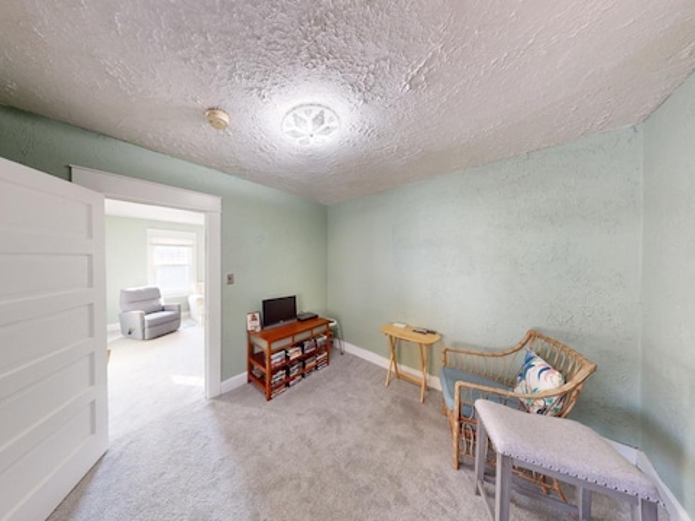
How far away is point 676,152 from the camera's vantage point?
1.57 m

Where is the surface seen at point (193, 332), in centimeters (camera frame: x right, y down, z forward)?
(-290, 131, 385)

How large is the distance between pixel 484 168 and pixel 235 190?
2375mm

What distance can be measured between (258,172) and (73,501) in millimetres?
2591

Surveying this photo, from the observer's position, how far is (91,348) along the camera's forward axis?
4.09 feet

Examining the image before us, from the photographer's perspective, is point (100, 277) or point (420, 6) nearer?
point (420, 6)

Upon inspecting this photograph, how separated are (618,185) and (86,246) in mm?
3484

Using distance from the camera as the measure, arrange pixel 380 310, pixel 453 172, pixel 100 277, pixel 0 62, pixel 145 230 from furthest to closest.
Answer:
pixel 145 230 → pixel 380 310 → pixel 453 172 → pixel 100 277 → pixel 0 62

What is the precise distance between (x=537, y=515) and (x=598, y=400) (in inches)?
38.5

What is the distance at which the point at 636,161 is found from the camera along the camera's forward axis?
188cm

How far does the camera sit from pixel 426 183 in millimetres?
2691

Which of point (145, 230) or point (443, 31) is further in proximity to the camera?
point (145, 230)

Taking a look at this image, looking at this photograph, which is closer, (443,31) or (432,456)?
(443,31)

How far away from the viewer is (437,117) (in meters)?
1.54

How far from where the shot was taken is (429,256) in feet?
8.85

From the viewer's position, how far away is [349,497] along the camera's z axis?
1.41 metres

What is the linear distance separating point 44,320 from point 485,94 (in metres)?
2.58

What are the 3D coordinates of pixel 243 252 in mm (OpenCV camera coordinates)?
(-1184, -83, 2387)

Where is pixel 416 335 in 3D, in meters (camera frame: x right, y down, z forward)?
(0.60, 0.75, 2.51)

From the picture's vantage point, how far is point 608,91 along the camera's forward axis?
1.48 metres

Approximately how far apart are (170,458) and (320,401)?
4.03 ft

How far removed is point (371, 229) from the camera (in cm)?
308

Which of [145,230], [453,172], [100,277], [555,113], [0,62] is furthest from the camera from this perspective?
[145,230]
